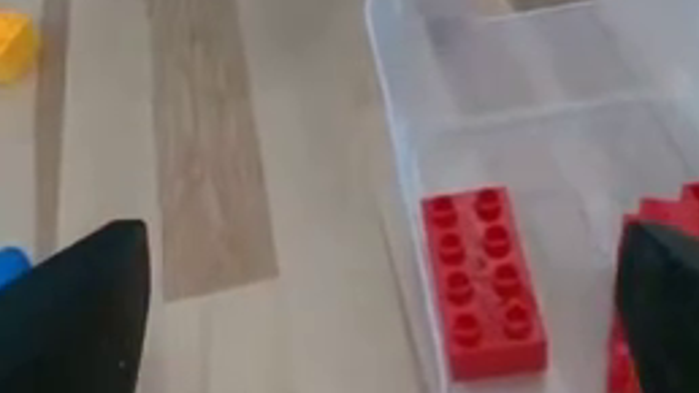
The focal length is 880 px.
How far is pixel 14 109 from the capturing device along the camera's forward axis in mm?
416

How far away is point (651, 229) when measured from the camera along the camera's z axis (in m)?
0.104

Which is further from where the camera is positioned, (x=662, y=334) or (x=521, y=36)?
(x=521, y=36)

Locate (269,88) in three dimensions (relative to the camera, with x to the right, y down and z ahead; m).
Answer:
(-0.038, -0.051, 0.404)

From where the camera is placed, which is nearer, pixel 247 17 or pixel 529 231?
pixel 529 231

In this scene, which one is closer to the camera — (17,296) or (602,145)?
(17,296)

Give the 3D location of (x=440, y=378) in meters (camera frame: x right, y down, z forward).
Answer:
(0.030, 0.060, 0.306)

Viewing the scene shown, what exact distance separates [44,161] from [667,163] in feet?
0.875

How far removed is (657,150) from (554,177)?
43 millimetres

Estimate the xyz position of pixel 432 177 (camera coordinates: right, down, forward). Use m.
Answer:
(0.033, -0.008, 0.361)

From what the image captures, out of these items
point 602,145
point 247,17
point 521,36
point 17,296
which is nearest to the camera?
point 17,296

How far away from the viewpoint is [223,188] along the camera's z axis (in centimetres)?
37.0

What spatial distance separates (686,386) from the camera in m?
0.094

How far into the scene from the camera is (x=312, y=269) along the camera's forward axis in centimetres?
33.9

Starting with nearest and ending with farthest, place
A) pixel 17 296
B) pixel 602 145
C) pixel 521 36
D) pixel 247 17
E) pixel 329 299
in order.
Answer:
pixel 17 296, pixel 329 299, pixel 602 145, pixel 521 36, pixel 247 17

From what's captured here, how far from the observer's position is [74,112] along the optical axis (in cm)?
41.1

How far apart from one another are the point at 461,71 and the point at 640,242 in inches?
11.78

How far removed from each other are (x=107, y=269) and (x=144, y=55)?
1.180 ft

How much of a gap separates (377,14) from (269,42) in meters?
0.122

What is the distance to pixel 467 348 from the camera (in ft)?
0.949

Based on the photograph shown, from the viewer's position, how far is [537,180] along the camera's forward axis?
1.159ft

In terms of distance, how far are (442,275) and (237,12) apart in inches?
8.08

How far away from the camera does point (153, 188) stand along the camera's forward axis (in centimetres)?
37.4
